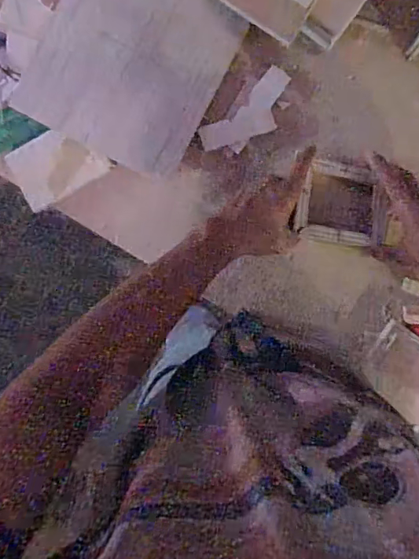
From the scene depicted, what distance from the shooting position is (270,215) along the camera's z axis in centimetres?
50.7

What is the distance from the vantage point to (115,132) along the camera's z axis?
588 mm

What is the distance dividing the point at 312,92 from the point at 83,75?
28.2 centimetres

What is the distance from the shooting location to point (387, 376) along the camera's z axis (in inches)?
23.33

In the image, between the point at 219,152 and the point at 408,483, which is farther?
the point at 219,152

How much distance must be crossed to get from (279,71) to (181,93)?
125mm

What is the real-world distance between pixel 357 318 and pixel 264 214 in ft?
0.64

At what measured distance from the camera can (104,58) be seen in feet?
1.82

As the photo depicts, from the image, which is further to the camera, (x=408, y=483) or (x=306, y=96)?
(x=306, y=96)

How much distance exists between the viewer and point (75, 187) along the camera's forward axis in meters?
0.62

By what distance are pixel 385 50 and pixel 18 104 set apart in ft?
1.51

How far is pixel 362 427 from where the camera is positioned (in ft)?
1.10

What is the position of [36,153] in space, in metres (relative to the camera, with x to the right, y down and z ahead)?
(-0.218, -0.163, 0.617)

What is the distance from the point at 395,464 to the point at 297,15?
462 mm

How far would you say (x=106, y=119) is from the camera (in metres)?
0.58

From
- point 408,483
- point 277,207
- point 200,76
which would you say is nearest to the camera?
point 408,483

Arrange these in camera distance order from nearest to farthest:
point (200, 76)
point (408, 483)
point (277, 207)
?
point (408, 483) → point (277, 207) → point (200, 76)

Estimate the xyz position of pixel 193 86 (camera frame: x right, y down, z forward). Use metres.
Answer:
(-0.018, -0.242, 0.570)

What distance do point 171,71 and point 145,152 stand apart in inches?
4.09

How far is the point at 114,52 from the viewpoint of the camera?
55.2 cm

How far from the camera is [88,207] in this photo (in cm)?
63.0

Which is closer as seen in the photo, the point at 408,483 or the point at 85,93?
the point at 408,483

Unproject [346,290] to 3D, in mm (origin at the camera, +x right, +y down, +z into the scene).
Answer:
(174, 13, 581)
